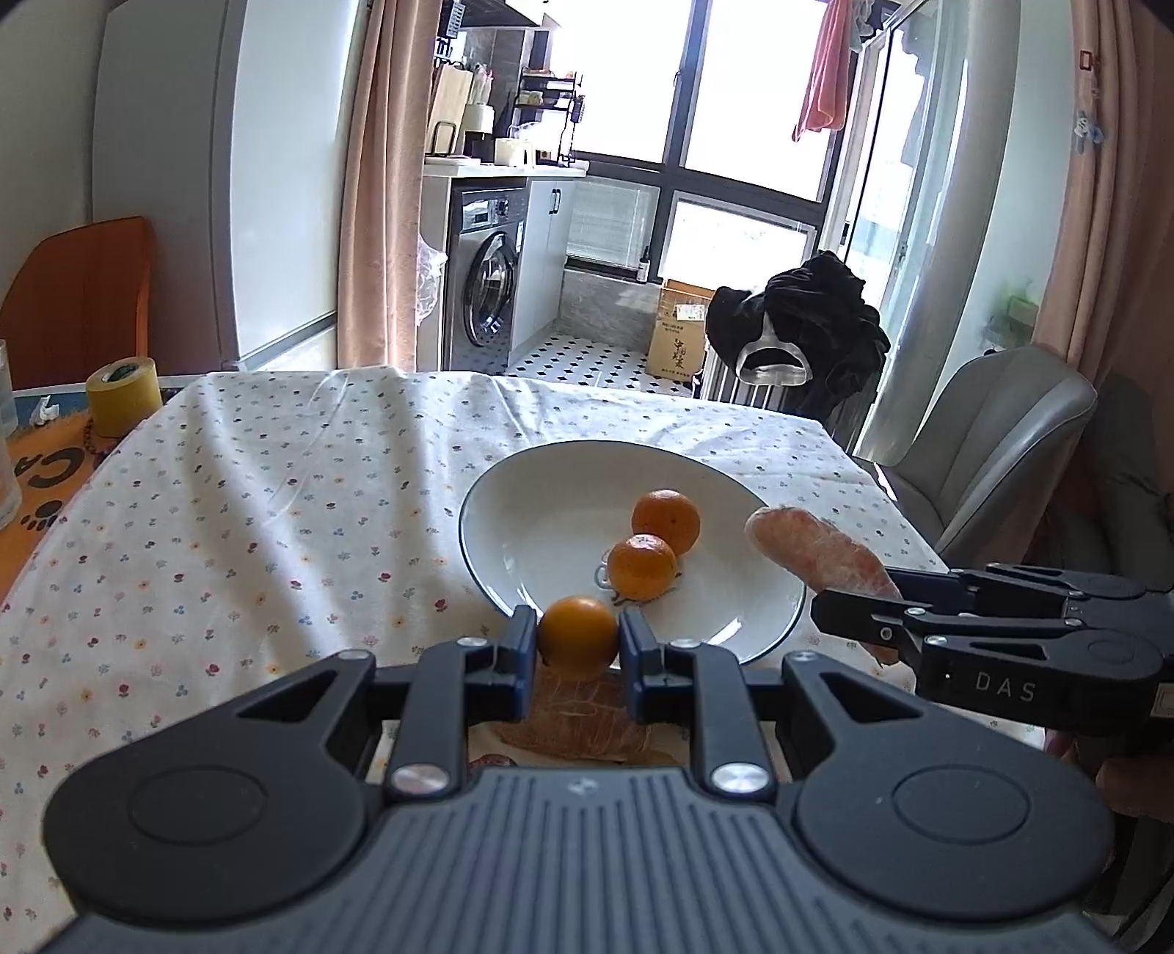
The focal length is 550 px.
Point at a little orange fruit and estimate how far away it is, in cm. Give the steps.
Location: (666, 514)
Opposite edges: (636, 502), (698, 535)
Apparent size = √((698 − 636)² + (535 − 502)²) = 70 px
Actual size ≈ 4.5 cm
Depth = focal length × actual size ÷ apparent size = 550 × 4.5 ÷ 70 = 35.4 cm
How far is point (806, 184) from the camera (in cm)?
228.3
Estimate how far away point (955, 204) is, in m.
0.93
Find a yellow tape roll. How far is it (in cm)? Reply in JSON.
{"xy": [124, 395], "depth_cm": 36.5}
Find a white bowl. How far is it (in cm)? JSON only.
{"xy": [544, 514], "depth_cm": 35.7}
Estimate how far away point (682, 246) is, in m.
2.67
